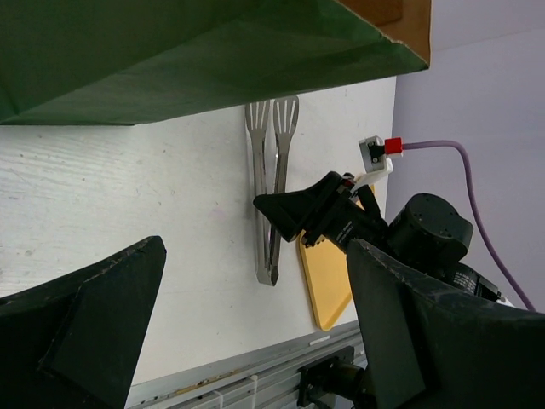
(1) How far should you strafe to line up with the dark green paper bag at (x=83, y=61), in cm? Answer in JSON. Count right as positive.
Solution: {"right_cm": -7.1}
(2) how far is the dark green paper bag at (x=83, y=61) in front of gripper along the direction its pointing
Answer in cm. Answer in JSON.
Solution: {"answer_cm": 5.3}
